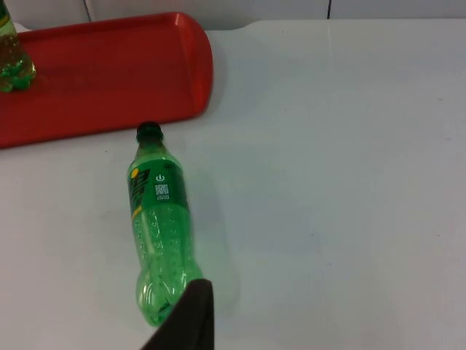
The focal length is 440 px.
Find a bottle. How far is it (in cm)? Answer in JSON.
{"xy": [161, 219], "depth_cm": 41.2}
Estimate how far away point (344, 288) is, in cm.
42.3
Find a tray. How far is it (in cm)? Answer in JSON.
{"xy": [113, 74], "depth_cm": 64.9}
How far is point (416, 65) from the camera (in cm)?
63.2
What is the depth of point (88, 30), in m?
0.719
